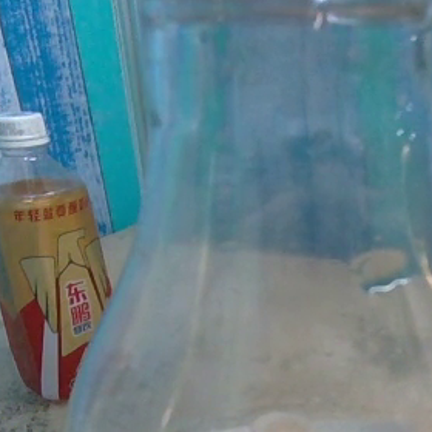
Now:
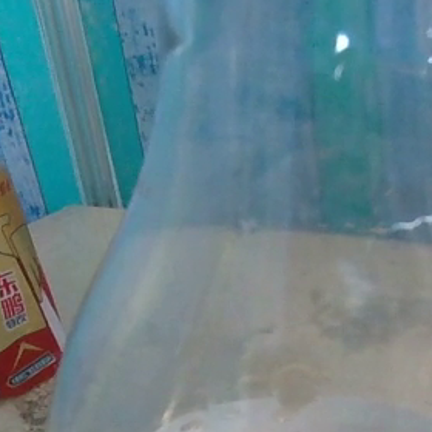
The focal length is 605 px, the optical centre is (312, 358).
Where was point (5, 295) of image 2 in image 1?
[75, 303]
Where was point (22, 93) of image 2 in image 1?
[99, 118]
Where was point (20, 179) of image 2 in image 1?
[92, 198]
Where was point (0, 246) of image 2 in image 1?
[75, 257]
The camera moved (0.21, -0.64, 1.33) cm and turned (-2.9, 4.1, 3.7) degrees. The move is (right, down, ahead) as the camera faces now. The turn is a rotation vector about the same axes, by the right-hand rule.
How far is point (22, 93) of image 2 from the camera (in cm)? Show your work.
Match in image 1: (99, 118)
Lens distortion: too large to triangulate
Depth by eye ≈ 68.9 cm
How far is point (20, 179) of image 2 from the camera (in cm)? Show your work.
Match in image 1: (92, 198)
Lens distortion: small
Without the rotation = (92, 198) rotated by (2.9, -4.1, -3.7) degrees = (26, 176)
Shift in x = 26 - 20 = 6 px, too small to triangulate
Depth by eye ≈ 70.4 cm
